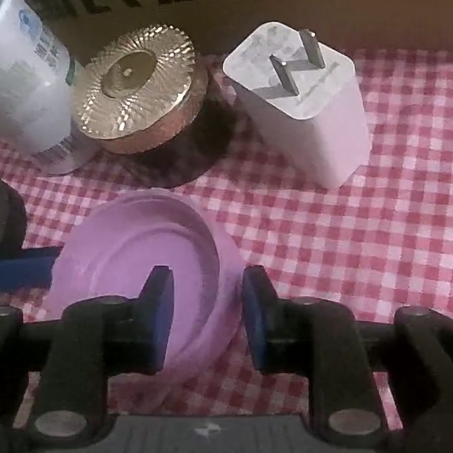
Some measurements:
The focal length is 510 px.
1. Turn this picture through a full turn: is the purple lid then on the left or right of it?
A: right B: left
B
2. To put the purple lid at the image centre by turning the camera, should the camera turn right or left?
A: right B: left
B
